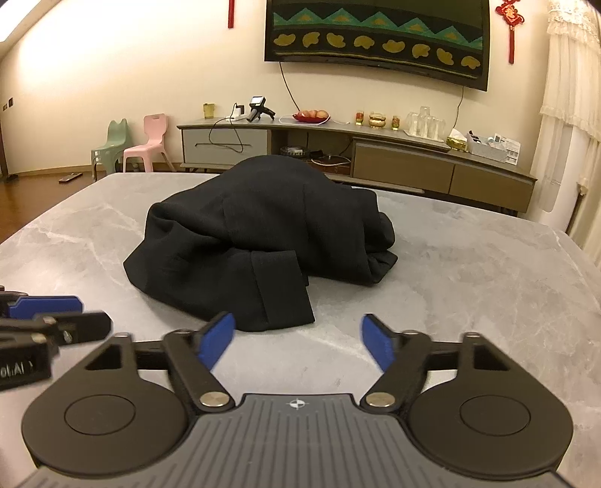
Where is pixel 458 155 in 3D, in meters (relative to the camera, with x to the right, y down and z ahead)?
(0.852, -0.517, 1.282)

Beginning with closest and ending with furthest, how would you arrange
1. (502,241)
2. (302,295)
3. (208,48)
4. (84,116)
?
(302,295) < (502,241) < (208,48) < (84,116)

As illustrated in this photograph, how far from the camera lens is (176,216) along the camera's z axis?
0.894ft

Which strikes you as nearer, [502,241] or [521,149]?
[502,241]

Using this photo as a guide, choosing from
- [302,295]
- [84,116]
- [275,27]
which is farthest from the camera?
[84,116]

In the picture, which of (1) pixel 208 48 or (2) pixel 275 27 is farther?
(1) pixel 208 48

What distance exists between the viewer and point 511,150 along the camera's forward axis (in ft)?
4.410

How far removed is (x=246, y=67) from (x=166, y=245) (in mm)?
1774

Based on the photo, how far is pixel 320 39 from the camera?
1280 millimetres

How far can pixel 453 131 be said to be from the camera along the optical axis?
1439 millimetres

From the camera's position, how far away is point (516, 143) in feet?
4.317

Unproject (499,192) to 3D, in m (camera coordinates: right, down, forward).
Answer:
(1.135, -0.339, 1.286)

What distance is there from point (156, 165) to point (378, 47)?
1.840 m

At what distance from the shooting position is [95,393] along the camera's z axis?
5.0cm

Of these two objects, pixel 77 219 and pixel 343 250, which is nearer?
pixel 343 250

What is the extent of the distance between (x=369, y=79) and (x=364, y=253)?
62.89 inches

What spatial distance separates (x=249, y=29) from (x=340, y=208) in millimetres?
1814

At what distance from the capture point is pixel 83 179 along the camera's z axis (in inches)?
80.77

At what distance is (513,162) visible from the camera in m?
1.370

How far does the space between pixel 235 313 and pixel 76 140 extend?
3133 mm

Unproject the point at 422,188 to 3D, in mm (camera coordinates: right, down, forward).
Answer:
(665, -344, 1402)

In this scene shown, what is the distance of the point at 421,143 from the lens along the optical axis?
4.316ft

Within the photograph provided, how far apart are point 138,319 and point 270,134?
1411 millimetres
